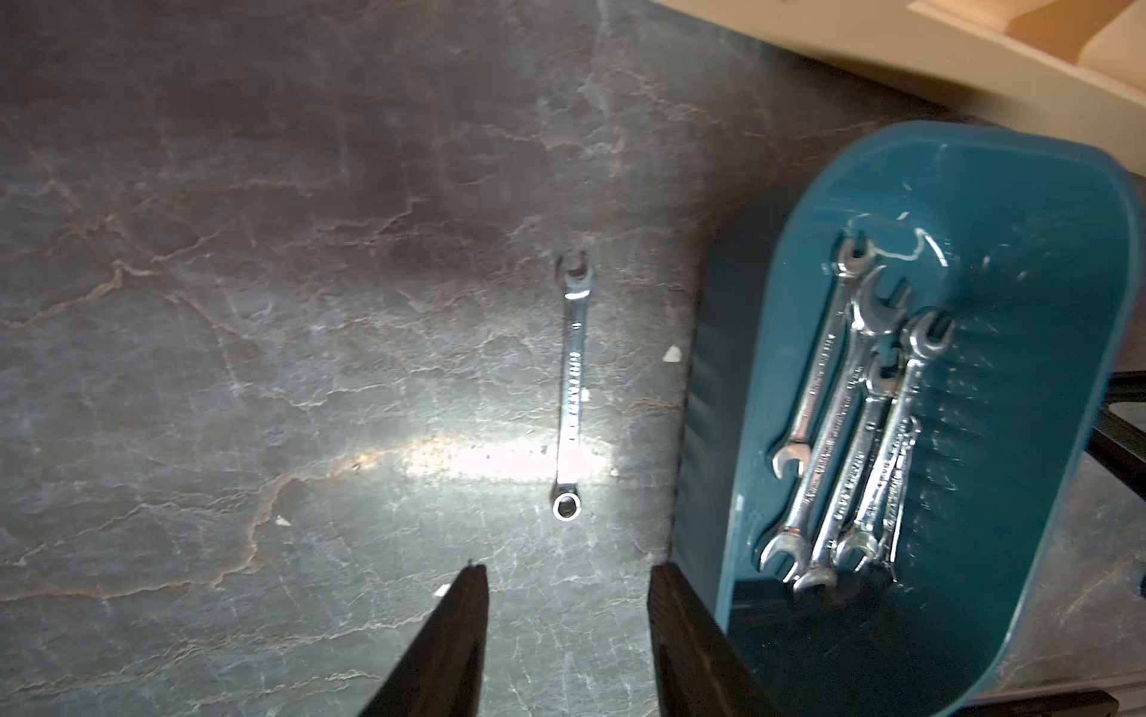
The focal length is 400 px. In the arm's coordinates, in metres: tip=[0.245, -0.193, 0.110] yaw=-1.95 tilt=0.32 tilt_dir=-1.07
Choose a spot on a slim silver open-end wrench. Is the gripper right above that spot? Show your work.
Slim silver open-end wrench: at (575, 272)
Going straight down, the gripper lands at: (526, 419)
Gap right in the image ≈ 0.023 m
Gap up in the image ≈ 0.064 m
Image right, in the arm's axes = (cos(yaw), sin(yaw)) = (cos(-1.95), sin(-1.95)) = (-0.370, -0.929)
Image up, in the arm's axes = (-sin(yaw), cos(yaw)) = (0.929, -0.370)
Move = gap right · image right + gap up · image up = 0.023 · (-0.370, -0.929) + 0.064 · (0.929, -0.370) = (0.051, -0.045) m
Target = tip + move = (0.245, -0.193) + (0.051, -0.045) = (0.296, -0.238) m
Length of the move = √(0.051² + (-0.045)²) = 0.068 m
Lined up (within 0.02 m)? 0.068 ≥ 0.02, so no
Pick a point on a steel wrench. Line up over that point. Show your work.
Steel wrench: at (881, 384)
Going straight down, the gripper lands at: (526, 419)
Gap right in the image ≈ 0.193 m
Gap up in the image ≈ 0.006 m
Image right, in the arm's axes = (cos(yaw), sin(yaw)) = (cos(-1.95), sin(-1.95)) = (-0.370, -0.929)
Image up, in the arm's axes = (-sin(yaw), cos(yaw)) = (0.929, -0.370)
Move = gap right · image right + gap up · image up = 0.193 · (-0.370, -0.929) + 0.006 · (0.929, -0.370) = (-0.066, -0.182) m
Target = tip + move = (0.245, -0.193) + (-0.066, -0.182) = (0.179, -0.375) m
Length of the move = √((-0.066)² + (-0.182)²) = 0.194 m
Lined up already (within 0.02 m)? 0.194 ≥ 0.02, so no
